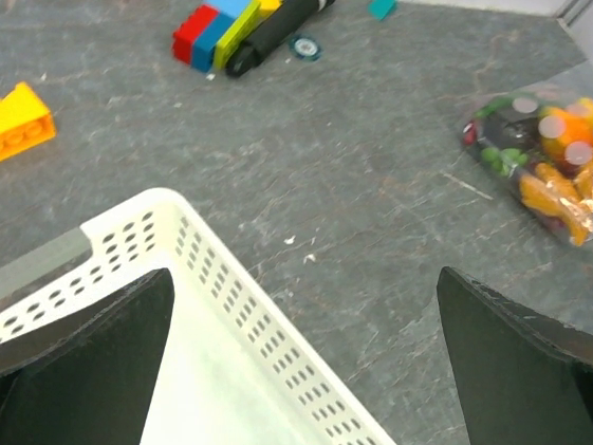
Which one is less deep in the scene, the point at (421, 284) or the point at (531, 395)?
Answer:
the point at (531, 395)
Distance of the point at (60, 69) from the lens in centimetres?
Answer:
44.2 cm
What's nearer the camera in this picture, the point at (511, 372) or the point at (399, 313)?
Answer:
the point at (511, 372)
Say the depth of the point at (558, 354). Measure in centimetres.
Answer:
7.8 cm
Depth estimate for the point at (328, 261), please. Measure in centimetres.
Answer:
42.3 cm
